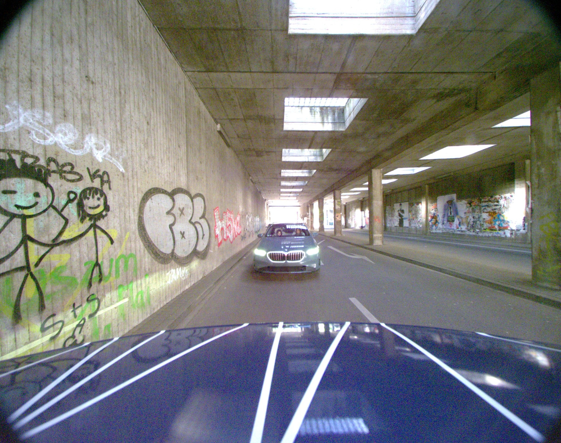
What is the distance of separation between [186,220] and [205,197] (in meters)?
1.40

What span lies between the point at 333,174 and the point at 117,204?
12826 mm

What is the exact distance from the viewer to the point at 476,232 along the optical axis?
13.3 meters

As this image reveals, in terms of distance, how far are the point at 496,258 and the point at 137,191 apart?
469 inches

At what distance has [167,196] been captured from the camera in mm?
3732

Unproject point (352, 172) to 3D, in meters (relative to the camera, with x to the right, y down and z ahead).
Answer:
(4.70, -3.42, 13.16)

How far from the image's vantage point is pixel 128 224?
2769 mm

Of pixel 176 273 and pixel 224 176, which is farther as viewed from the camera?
pixel 224 176

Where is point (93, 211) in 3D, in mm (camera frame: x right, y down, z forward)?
(-2179, -148, 2286)

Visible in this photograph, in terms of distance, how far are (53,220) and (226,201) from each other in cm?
614

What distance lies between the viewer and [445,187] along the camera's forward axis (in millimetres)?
15842

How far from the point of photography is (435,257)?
307 inches

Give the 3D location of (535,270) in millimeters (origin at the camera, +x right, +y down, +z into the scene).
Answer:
(4928, 910, 3818)

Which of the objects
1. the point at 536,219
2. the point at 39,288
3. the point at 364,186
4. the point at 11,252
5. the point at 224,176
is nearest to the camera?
the point at 11,252

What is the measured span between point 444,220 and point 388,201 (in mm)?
8578

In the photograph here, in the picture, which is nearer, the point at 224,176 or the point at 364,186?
the point at 224,176

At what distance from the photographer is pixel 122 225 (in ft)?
8.83

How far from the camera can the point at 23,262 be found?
1.64m

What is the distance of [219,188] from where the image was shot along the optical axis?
7058 millimetres

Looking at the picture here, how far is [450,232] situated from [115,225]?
20039 millimetres

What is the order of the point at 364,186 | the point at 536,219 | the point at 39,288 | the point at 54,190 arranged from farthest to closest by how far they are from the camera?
the point at 364,186, the point at 536,219, the point at 54,190, the point at 39,288

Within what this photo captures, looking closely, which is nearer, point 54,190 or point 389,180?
point 54,190

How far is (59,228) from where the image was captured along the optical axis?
6.26 ft
